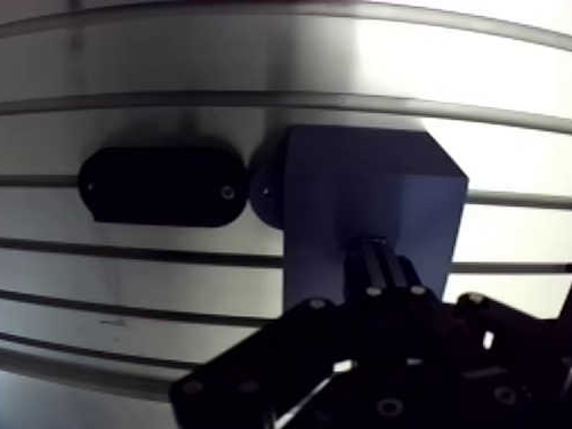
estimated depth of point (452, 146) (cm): 23.0
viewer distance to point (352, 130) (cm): 21.8
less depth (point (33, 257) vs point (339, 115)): point (339, 115)
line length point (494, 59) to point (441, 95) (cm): 3.7
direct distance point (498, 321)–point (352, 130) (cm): 12.9
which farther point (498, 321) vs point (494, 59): point (494, 59)
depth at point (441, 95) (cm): 21.7
